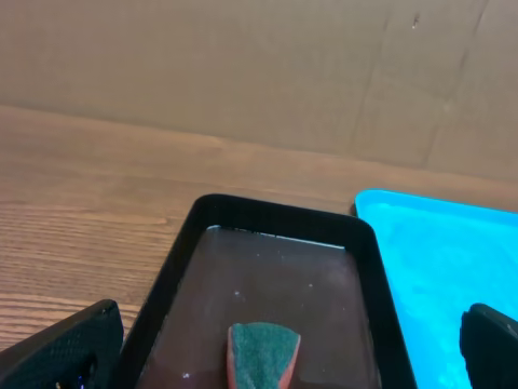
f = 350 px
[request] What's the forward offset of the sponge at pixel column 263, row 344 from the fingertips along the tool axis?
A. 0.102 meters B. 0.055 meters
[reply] A
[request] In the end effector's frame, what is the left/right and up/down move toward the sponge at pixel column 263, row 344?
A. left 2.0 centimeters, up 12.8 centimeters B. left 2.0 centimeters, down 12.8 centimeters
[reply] B
